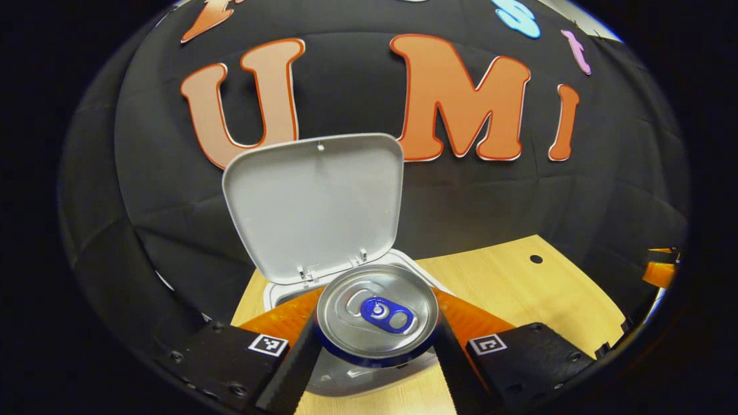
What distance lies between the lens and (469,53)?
0.305 metres

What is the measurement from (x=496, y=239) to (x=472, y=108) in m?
0.550

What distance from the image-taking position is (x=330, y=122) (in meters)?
0.375

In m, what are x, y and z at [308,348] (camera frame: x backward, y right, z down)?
(-0.076, -0.029, 0.075)

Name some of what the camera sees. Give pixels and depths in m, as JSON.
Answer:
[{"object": "open bin", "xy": [284, 292], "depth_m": 0.257}, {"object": "unlabelled can", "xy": [377, 312], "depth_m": 0.100}]

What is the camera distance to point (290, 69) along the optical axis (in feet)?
0.974

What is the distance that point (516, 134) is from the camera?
1.396ft

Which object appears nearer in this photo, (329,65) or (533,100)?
(329,65)

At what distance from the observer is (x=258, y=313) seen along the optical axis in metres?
0.489

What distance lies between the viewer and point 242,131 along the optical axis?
0.361 m

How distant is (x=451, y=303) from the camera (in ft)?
0.370

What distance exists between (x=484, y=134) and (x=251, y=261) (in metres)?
0.808

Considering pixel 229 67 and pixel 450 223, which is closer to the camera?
pixel 229 67

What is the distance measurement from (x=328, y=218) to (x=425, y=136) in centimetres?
29.3

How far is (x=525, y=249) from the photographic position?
0.681 m

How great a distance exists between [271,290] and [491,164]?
22.33 inches

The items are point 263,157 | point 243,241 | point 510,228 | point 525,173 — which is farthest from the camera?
point 510,228

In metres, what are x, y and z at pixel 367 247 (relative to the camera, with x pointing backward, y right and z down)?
(-0.310, -0.002, 0.067)
